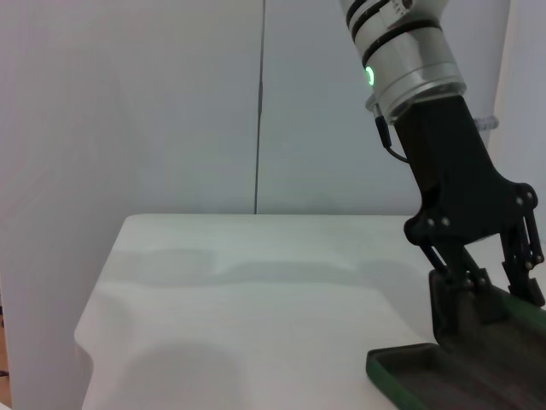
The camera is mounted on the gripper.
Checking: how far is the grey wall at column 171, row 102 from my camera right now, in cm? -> About 74.3 centimetres.
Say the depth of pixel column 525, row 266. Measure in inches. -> Looks like 14.7 inches.
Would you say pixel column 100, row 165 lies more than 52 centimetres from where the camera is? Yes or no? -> yes
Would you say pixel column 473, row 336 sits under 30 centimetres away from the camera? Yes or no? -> no
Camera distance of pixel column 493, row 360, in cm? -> It's roughly 35.3 centimetres from the lens.
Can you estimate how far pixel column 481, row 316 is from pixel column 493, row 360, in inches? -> It comes to 1.2 inches.
